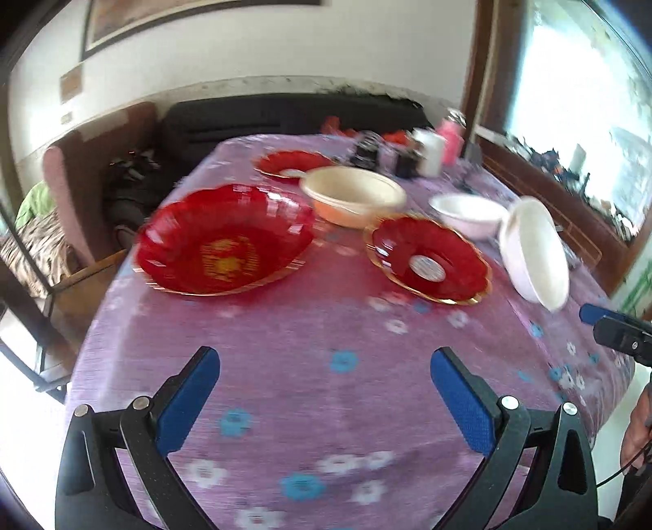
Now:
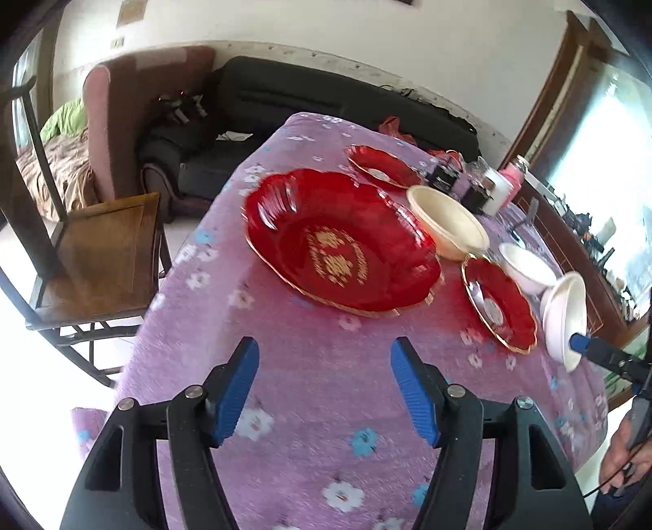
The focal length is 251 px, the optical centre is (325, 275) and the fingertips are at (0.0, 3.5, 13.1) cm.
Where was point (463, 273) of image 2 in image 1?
[368, 236]
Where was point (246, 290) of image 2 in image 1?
[144, 303]
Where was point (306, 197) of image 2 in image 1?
[196, 217]
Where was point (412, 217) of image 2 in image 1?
[294, 197]
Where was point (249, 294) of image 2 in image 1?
[146, 305]
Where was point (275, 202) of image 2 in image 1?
[168, 228]
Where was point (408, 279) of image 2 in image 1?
[282, 253]
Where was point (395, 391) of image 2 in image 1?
[278, 372]
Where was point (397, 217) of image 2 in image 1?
[267, 201]
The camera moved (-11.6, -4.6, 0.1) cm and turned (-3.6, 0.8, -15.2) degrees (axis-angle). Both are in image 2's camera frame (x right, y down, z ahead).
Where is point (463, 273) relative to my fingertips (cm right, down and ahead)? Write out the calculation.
Match in image 1: (368, 236)
Lens distortion: too large to triangulate
Estimated depth ≈ 28.2 cm
Right of the camera ≈ 17.4 cm
Down from the camera ≈ -0.2 cm
Offset = (right, down, depth) - fingertips = (17.4, -0.2, 28.2) - (0.0, 3.5, 13.1) = (17.4, -3.7, 15.1) cm
Would the fingertips close on that exact spot? no
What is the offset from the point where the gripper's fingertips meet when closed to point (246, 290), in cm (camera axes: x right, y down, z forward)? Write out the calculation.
Match in image 1: (144, 303)
Lens distortion: too large to triangulate
Estimated depth ≈ 19.8 cm
Right of the camera ≈ -6.5 cm
Down from the camera ≈ 1.3 cm
Offset = (right, down, depth) - fingertips = (-6.5, 1.3, 19.8) - (0.0, 3.5, 13.1) = (-6.5, -2.2, 6.7) cm
Would the fingertips close on that exact spot? no
